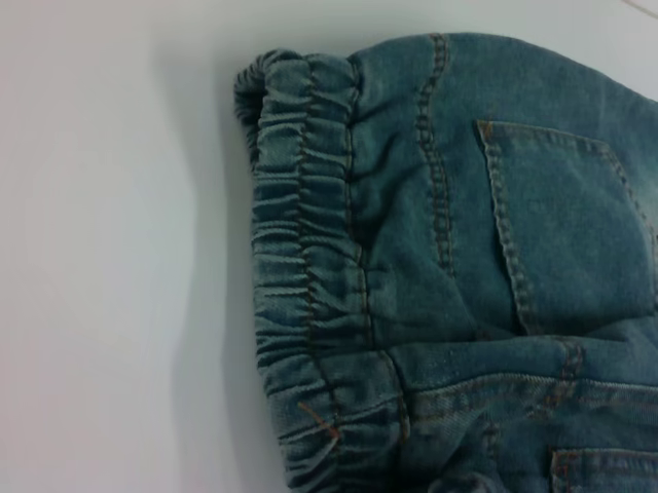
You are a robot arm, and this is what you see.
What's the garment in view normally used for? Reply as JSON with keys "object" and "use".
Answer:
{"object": "denim garment", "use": "worn as clothing on the lower body"}
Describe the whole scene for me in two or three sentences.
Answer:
A blue denim garment lies on a plain white surface, running off the right and bottom edges of the frame. Its gathered elastic waistband faces left, and stitched pockets are visible on the denim. The left part of the view is just bare surface with a soft shadow beside the waistband.
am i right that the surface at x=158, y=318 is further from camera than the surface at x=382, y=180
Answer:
No
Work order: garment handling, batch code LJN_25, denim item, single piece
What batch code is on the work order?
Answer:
The batch code is LJN_25.
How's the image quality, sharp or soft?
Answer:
It's a bit soft and grainy, but the seams and folds are still readable.
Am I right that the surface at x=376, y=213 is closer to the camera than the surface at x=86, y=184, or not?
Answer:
No
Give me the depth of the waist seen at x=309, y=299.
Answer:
About 0.230 metres from the camera.
